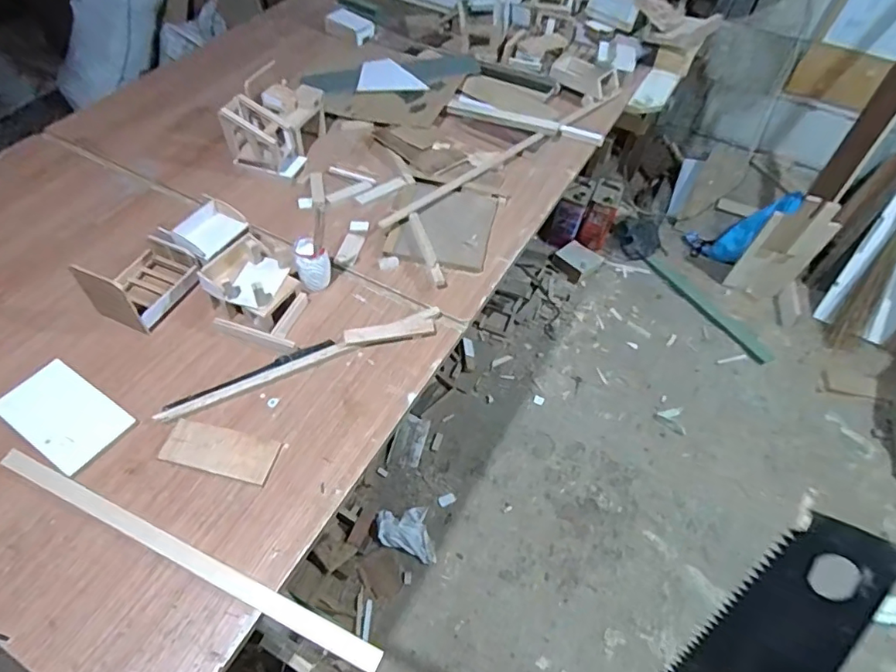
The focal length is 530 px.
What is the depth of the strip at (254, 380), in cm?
90.9
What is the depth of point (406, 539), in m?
1.47
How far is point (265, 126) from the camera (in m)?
1.19
